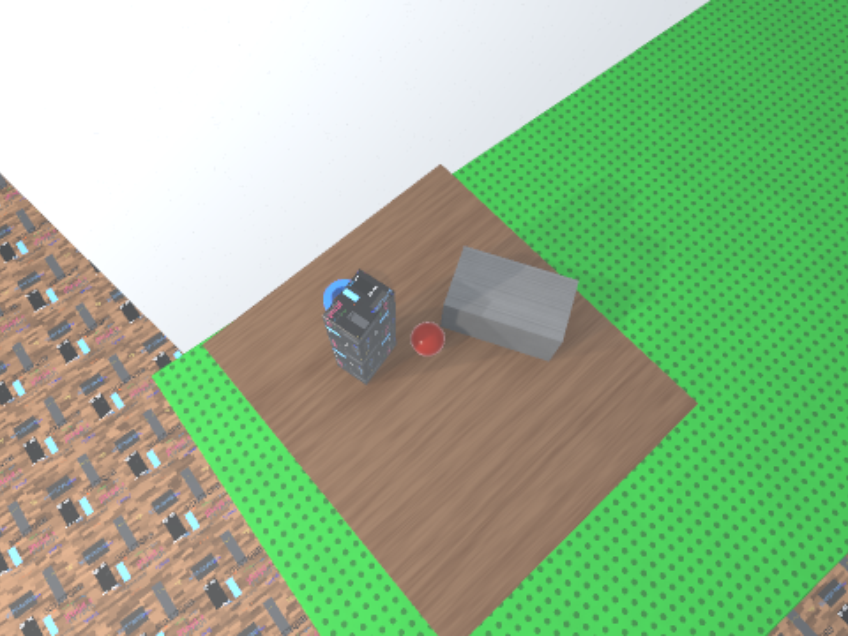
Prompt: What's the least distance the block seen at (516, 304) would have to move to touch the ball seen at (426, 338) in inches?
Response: 0.3

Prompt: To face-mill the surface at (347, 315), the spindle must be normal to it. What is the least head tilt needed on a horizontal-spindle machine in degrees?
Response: 90

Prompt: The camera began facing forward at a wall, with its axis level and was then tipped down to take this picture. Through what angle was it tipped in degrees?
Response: 69

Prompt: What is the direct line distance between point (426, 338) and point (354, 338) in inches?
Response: 5.7

